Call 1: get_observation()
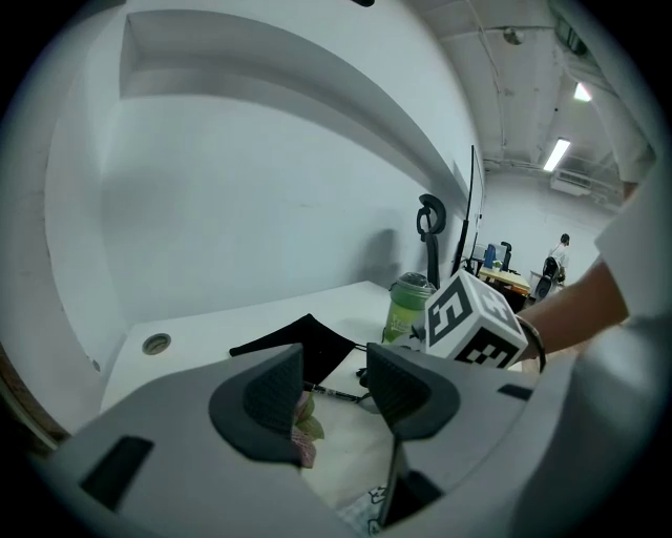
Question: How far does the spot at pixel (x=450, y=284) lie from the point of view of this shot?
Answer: 133 millimetres

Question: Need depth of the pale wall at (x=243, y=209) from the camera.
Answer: 377 millimetres

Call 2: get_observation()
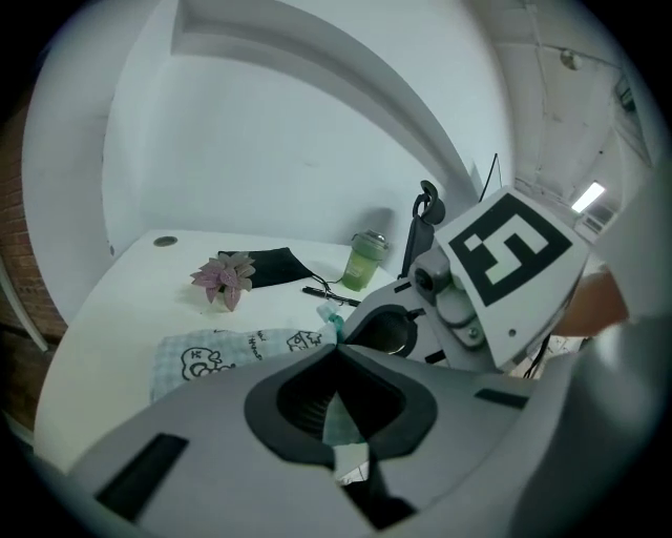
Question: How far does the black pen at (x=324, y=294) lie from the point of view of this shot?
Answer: 339 millimetres

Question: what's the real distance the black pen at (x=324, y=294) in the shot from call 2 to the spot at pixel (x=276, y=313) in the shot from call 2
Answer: 116 millimetres

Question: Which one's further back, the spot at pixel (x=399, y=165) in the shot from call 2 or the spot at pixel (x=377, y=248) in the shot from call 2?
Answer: the spot at pixel (x=399, y=165) in the shot from call 2

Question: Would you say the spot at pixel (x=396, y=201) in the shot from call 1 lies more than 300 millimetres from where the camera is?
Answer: yep

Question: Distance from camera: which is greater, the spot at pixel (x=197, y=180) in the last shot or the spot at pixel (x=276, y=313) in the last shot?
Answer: the spot at pixel (x=197, y=180) in the last shot

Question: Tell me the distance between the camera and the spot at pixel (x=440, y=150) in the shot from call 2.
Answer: 734 millimetres

